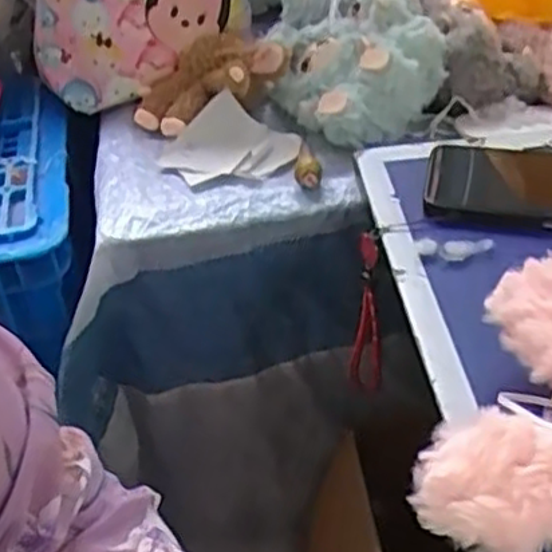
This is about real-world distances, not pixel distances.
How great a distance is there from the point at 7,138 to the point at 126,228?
0.180 meters

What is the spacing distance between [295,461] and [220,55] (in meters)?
0.365

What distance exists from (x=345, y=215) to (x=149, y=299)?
0.165 m

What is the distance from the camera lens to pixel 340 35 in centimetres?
68.4

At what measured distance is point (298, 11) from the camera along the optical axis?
0.752 m

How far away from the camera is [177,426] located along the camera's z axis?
0.721 meters

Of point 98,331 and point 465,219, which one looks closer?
point 465,219

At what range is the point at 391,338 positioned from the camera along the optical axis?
2.290 feet

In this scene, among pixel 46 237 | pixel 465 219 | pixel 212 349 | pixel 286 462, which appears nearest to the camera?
pixel 465 219

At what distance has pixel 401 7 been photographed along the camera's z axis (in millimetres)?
654

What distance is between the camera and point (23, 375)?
349 mm

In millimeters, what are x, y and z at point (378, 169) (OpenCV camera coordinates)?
(73, -76, 587)

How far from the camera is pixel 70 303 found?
65.5 centimetres

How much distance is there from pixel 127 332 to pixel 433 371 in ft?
0.977

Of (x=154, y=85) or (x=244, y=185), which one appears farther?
(x=154, y=85)

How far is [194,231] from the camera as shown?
1.979 feet

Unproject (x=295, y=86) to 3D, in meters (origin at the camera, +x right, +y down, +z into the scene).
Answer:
(0.016, -0.158, 0.687)

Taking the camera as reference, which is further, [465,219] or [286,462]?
[286,462]

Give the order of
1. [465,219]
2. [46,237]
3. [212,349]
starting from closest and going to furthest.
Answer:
[465,219]
[46,237]
[212,349]

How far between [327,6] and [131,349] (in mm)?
345

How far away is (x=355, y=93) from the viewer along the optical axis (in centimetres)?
64.4

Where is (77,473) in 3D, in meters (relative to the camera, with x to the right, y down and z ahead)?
(-0.085, 0.084, 0.359)

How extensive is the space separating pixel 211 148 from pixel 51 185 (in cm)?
12.7
